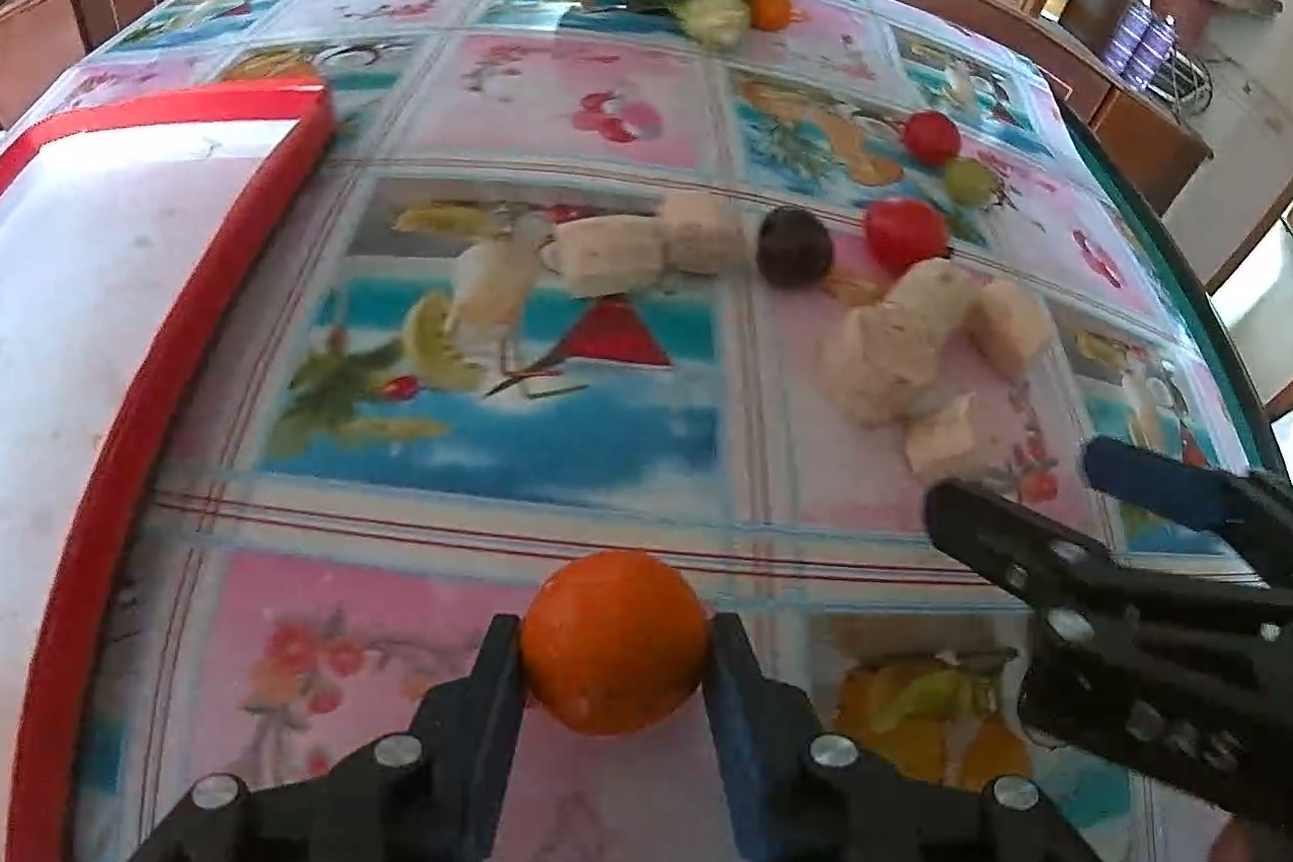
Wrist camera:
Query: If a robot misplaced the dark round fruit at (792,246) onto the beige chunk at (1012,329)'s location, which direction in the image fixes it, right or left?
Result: left
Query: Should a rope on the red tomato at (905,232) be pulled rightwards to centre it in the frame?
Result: no
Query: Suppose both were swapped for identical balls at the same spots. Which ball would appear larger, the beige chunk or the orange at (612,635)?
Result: the orange
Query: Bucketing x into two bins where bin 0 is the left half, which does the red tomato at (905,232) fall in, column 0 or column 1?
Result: column 1
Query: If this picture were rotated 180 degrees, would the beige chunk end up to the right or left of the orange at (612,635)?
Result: left
